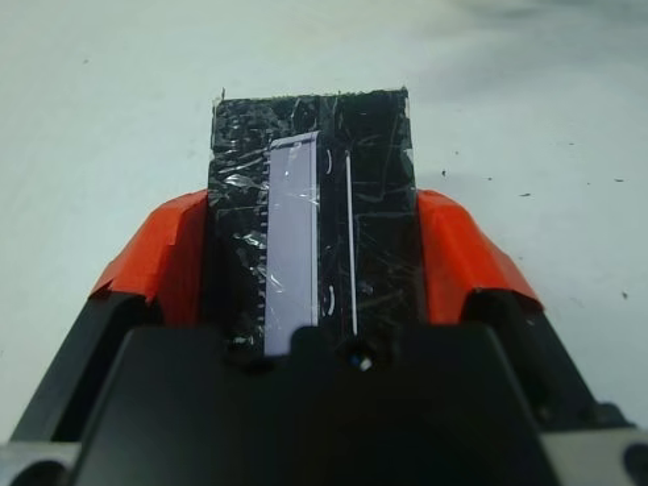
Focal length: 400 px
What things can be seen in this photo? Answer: A gripper, a wrapped rectangular object and a pale surface.
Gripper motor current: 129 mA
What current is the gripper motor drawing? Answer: 129 mA
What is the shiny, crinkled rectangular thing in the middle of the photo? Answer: It looks like a flat black block or box wrapped in clear tape or plastic.
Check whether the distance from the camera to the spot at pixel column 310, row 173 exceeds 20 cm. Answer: no
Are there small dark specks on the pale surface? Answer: Yes, a few small dark specks are scattered on it.
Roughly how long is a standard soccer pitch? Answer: About 105 metres
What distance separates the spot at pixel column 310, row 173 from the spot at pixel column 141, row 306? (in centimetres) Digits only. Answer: 5.9
